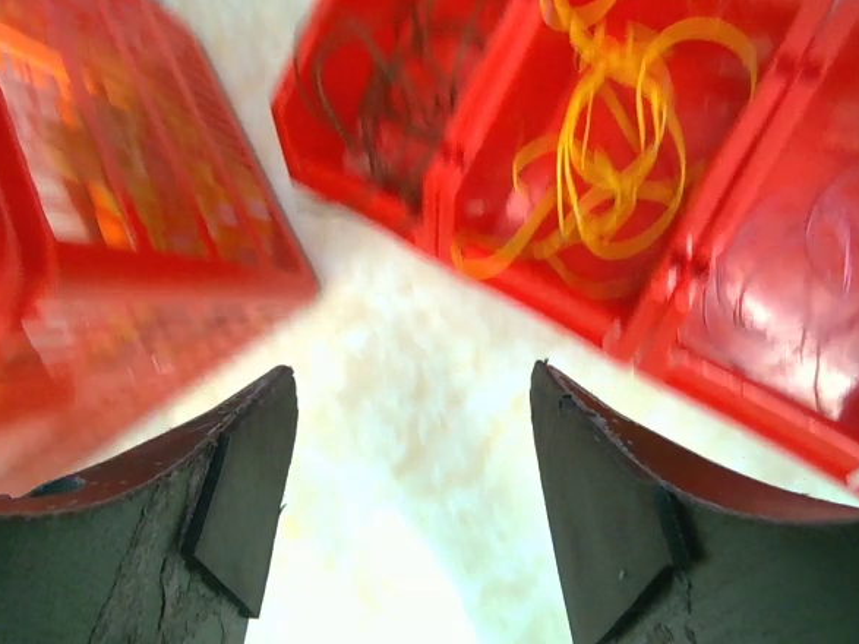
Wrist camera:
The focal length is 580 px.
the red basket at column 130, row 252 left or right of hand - Left
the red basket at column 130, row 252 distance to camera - 23.2 cm
